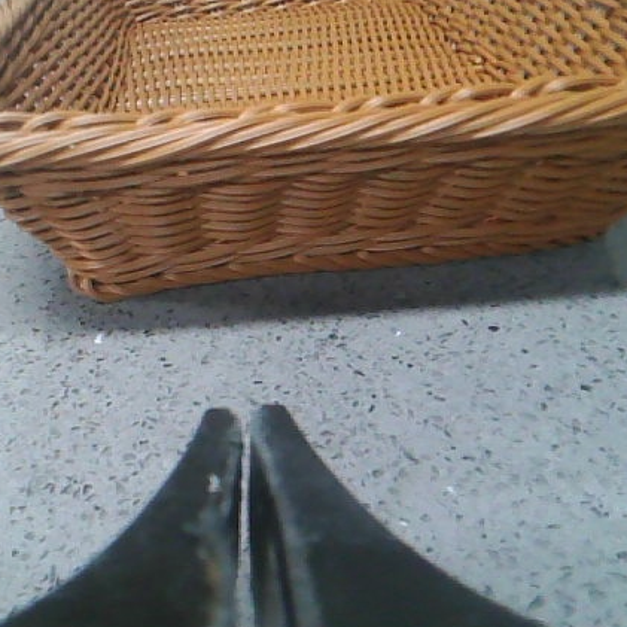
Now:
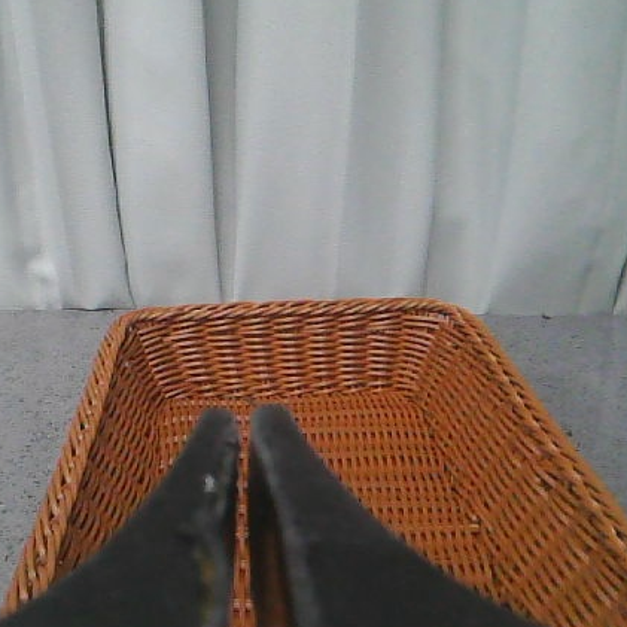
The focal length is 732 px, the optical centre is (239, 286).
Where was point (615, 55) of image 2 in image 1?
out of view
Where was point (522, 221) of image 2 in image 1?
out of view
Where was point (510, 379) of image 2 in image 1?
out of view
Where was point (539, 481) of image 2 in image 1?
out of view
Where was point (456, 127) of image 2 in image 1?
out of view
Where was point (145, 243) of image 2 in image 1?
out of view
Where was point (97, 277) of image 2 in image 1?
out of view
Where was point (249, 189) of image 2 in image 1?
out of view
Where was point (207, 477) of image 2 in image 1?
on the gripper
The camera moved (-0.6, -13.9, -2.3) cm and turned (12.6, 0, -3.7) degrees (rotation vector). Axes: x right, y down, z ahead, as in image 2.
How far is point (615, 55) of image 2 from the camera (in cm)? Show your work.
Match in image 1: out of view, so can't triangulate
Depth by eye ≈ 55.5 cm
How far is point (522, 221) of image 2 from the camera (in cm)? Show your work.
Match in image 1: out of view, so can't triangulate
Depth by eye ≈ 60.9 cm
